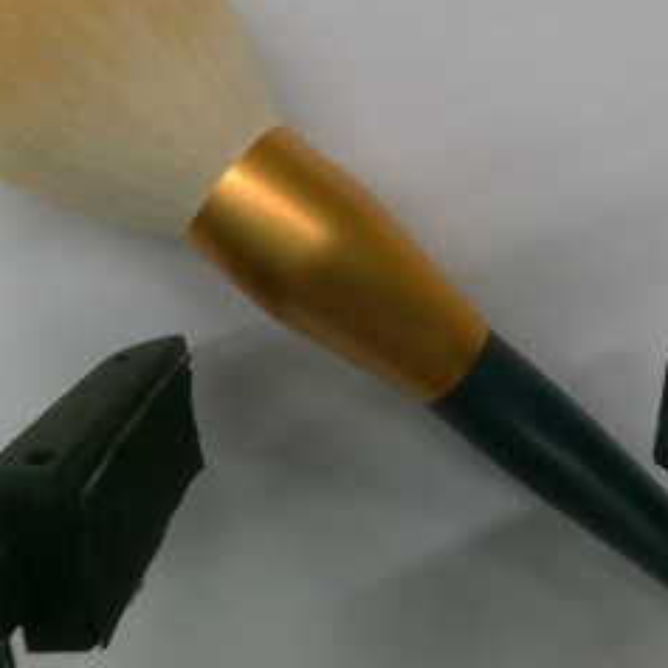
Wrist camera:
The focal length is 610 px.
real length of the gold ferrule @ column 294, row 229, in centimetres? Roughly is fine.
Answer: My estimate is 4 cm.
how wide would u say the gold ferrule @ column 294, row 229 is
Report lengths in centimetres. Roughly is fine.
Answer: Roughly 2 cm.
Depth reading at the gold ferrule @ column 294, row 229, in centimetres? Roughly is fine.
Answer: 8 cm from the camera.
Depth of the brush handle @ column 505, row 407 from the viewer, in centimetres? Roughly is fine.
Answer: 10 cm or so.
